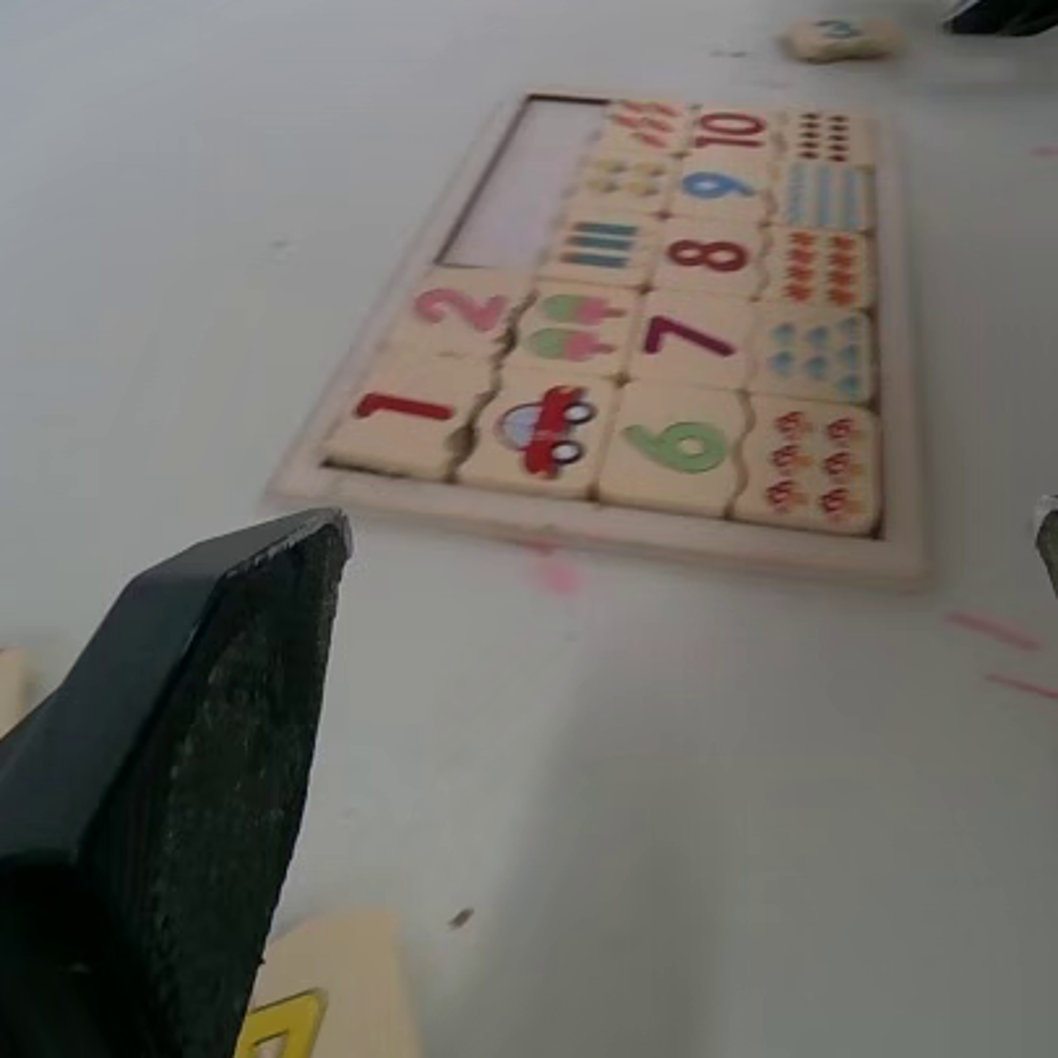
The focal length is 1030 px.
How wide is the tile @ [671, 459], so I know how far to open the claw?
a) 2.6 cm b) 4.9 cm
a) 2.6 cm
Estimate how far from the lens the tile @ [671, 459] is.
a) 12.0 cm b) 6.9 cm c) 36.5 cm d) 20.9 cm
d) 20.9 cm
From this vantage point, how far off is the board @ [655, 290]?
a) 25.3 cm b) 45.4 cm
a) 25.3 cm
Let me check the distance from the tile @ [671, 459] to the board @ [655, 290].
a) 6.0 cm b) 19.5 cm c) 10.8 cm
a) 6.0 cm
